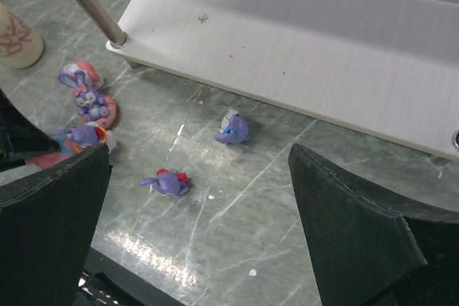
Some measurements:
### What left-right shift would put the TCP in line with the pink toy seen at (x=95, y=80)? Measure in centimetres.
Left by 17.9cm

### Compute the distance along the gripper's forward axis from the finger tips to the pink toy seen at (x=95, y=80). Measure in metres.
0.274m

